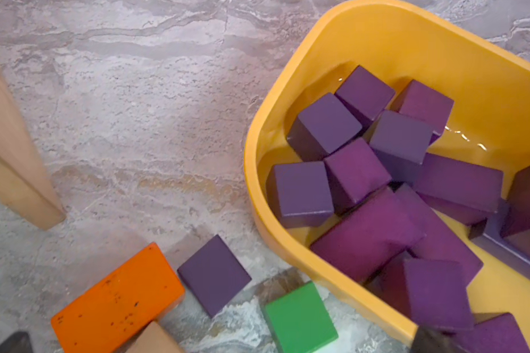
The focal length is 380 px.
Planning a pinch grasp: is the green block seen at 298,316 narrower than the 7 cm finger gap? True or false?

True

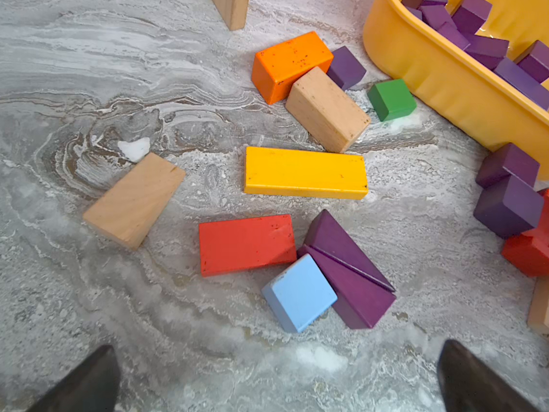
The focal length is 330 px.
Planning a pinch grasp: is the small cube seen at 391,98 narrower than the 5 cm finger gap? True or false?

True

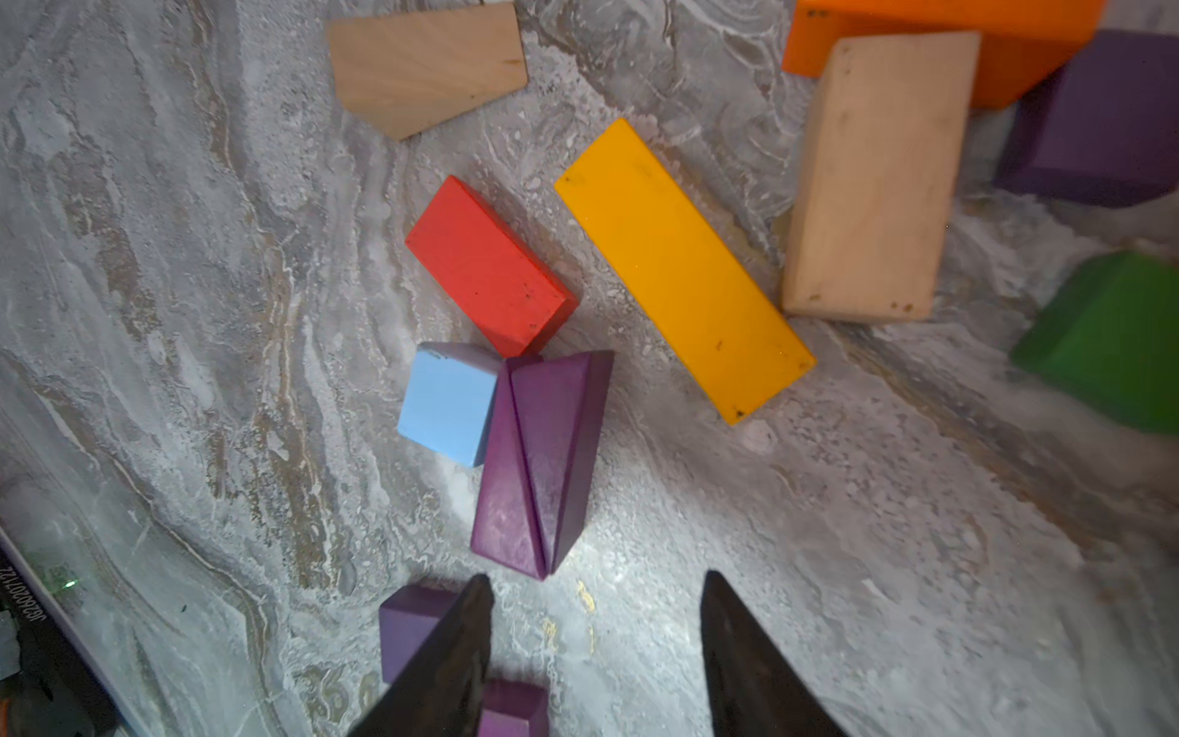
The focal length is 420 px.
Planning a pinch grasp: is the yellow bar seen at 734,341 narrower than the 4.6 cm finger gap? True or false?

True

